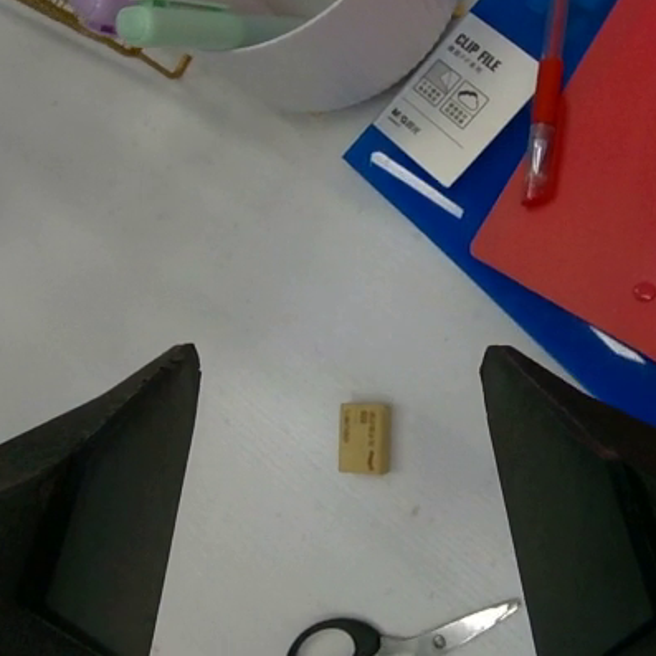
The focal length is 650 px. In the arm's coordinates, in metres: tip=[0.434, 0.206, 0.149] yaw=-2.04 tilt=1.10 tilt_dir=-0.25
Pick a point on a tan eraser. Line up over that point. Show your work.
Tan eraser: pixel (366, 438)
Where the gripper would land: (487, 384)
Gap right in the picture: about -0.055 m
Gap up in the picture: about -0.024 m
Picture right, in the arm's axes = (cos(yaw), sin(yaw)) = (cos(-2.04), sin(-2.04)) = (-0.452, -0.892)
Picture up, in the arm's axes = (-sin(yaw), cos(yaw)) = (0.892, -0.452)
Move = gap right * picture right + gap up * picture up = -0.055 * (-0.452, -0.892) + (-0.024) * (0.892, -0.452) = (0.003, 0.060) m
Goal = tip + move = (0.434, 0.206) + (0.003, 0.060) = (0.437, 0.266) m
Distance to move = sqrt(0.003^2 + 0.060^2) = 0.060 m
Already lined up (within 0.02 m)? 0.060 >= 0.02, so no
